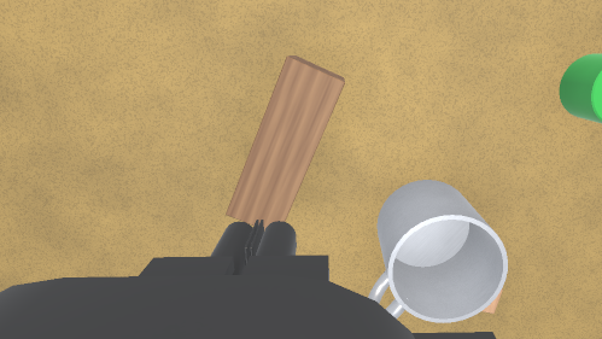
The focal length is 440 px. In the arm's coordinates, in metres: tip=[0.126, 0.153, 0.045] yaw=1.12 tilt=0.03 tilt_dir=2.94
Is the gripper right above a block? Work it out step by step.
Block: at (285, 141)
Going straight down, the gripper lands at: (297, 150)
Gap right in the picture ≈ -0.007 m
Gap up in the picture ≈ 0.005 m
Picture right, in the arm's axes = (cos(yaw), sin(yaw)) = (cos(1.12), sin(1.12)) = (0.436, 0.900)
Picture up, in the arm's axes = (-sin(yaw), cos(yaw)) = (-0.900, 0.436)
Move = gap right × picture right + gap up × picture up = -0.007 × (0.436, 0.900) + 0.005 × (-0.900, 0.436) = (-0.008, -0.004) m
New position = tip + move = (0.126, 0.153) + (-0.008, -0.004) = (0.118, 0.149) m
Distance to move = √((-0.008)² + (-0.004)²) = 0.009 m
Lined up (within 0.02 m)? 0.009 < 0.02, so yes
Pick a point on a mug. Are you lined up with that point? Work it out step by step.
Mug: at (437, 255)
Going straight down, the gripper lands at: (297, 150)
Gap right in the picture ≈ 0.105 m
Gap up in the picture ≈ -0.100 m
Picture right, in the arm's axes = (cos(yaw), sin(yaw)) = (cos(1.12), sin(1.12)) = (0.436, 0.900)
Picture up, in the arm's axes = (-sin(yaw), cos(yaw)) = (-0.900, 0.436)
Move = gap right × picture right + gap up × picture up = 0.105 × (0.436, 0.900) + (-0.100) × (-0.900, 0.436) = (0.136, 0.051) m
New position = tip + move = (0.126, 0.153) + (0.136, 0.051) = (0.262, 0.204) m
Distance to move = √(0.136² + 0.051²) = 0.145 m
Lined up (within 0.02 m)? 0.145 ≥ 0.02, so no
